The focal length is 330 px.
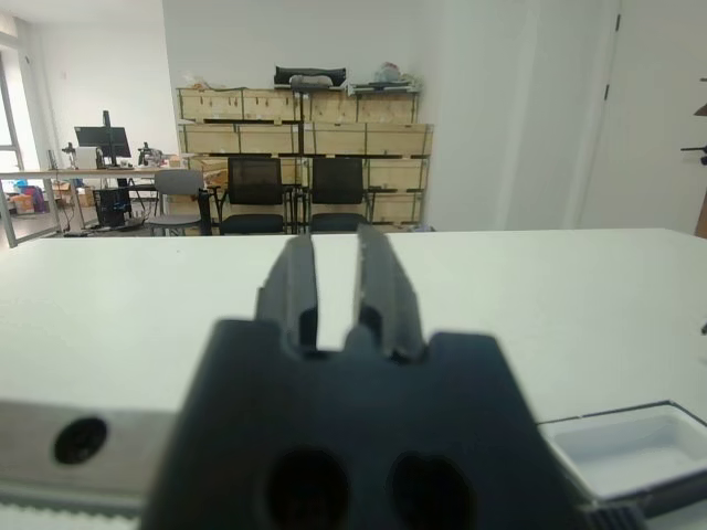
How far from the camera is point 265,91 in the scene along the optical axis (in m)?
3.023

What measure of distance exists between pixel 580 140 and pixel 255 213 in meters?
2.587

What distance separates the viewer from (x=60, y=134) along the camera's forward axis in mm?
3639

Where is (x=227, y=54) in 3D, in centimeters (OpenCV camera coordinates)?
(-98.9, -196.2, 300.2)

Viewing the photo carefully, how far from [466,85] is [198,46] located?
240.5cm

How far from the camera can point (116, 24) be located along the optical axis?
332.0 cm

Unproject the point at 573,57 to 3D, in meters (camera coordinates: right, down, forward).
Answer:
(1.721, -1.501, 2.298)

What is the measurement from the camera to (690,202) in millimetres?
1781

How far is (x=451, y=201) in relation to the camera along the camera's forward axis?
2774mm

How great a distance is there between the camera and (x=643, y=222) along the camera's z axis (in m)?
2.071

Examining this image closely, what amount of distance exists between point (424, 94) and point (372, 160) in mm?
706

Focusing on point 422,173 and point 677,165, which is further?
point 422,173

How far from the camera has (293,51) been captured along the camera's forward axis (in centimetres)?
298.4

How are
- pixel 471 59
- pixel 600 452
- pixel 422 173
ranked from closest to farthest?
pixel 600 452 → pixel 471 59 → pixel 422 173

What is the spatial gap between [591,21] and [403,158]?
1.580 m

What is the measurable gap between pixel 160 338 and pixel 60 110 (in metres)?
4.730

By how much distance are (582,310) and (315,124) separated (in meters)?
2.992

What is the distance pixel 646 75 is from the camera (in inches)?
78.43

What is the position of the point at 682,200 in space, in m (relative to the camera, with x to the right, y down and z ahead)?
(2.021, -0.386, 1.831)

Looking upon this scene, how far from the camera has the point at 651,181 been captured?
6.598ft

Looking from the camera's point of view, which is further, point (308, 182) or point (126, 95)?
point (126, 95)

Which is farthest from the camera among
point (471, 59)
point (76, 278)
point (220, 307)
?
point (471, 59)

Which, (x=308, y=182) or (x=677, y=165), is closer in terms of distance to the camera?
(x=677, y=165)
